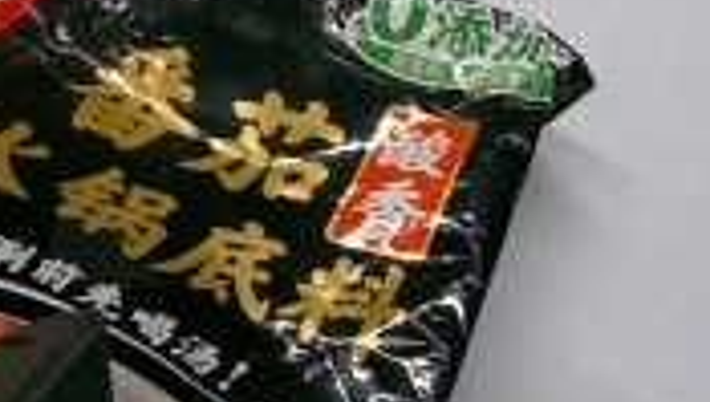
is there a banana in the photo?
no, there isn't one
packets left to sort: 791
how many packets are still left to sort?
791 packets
If you measured from the camera, would the soup packet @ (127, 172) or the point at (643, 180) be closer?
soup packet @ (127, 172)
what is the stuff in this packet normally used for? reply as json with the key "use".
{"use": "making tomato hot pot broth"}
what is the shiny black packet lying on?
the black packet is lying on a plain pale grey surface.
